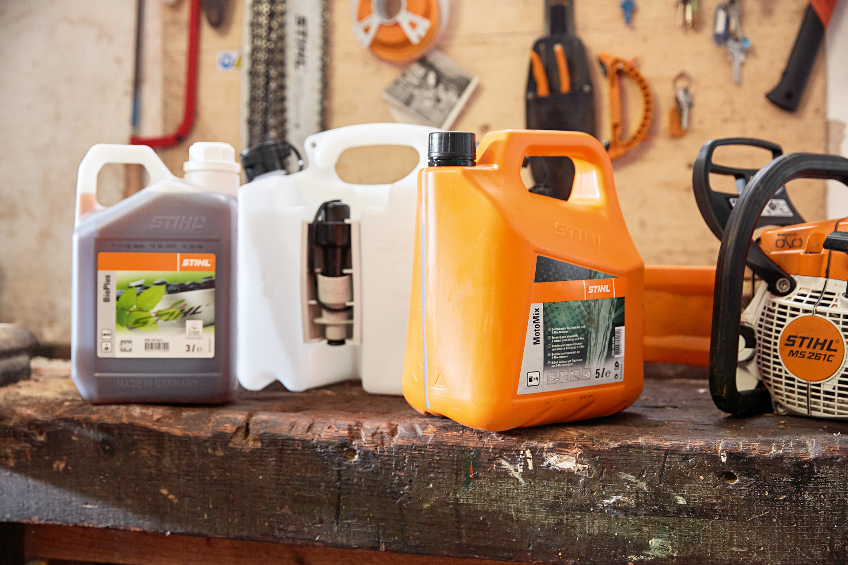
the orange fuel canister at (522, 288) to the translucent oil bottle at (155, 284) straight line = 1.3 feet.
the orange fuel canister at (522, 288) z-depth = 2.3 feet.
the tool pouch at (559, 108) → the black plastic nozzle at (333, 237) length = 1.7 feet.
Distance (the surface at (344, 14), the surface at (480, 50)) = 0.8 feet.
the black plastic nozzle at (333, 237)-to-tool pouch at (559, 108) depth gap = 1.1 feet.
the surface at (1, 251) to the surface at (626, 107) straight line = 3.8 feet.
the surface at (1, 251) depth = 4.7 feet.
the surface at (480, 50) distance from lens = 4.2 feet.
